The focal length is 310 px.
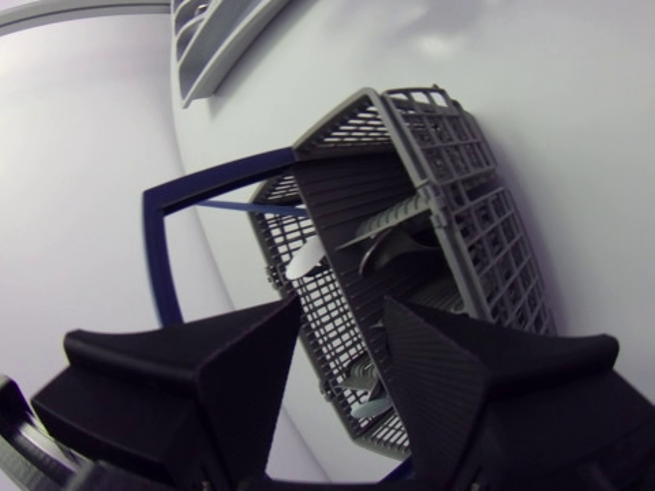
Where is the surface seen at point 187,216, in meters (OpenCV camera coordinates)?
(-0.343, -0.067, 0.701)

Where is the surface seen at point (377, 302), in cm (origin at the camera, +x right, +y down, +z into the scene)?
(3.0, 3.5, 18.4)

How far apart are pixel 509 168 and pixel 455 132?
73 millimetres

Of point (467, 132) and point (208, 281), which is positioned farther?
point (208, 281)

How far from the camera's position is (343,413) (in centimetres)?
22.3

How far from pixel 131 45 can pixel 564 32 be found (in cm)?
111.9

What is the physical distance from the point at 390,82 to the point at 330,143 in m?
0.114

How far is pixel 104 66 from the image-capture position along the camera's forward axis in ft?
2.104

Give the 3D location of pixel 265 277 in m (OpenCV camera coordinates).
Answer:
(-0.104, 0.054, 0.511)

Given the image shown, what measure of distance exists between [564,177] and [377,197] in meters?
0.133

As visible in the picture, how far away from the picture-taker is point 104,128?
62.0 centimetres

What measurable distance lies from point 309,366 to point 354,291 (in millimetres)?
365

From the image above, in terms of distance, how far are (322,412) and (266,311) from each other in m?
0.526

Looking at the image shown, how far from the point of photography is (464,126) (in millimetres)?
157

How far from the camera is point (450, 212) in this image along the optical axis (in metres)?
0.120

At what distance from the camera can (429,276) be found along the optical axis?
21.2 cm

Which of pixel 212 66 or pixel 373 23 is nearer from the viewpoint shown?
pixel 373 23

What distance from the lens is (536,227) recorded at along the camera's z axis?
0.606ft

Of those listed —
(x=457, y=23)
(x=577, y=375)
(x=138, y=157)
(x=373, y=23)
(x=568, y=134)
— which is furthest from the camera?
(x=138, y=157)

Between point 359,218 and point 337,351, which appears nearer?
point 359,218

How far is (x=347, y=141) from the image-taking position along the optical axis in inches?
7.02

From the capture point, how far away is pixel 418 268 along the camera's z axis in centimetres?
20.6

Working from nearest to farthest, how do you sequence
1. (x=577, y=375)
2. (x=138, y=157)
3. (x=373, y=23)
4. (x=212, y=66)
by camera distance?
(x=577, y=375) < (x=373, y=23) < (x=212, y=66) < (x=138, y=157)
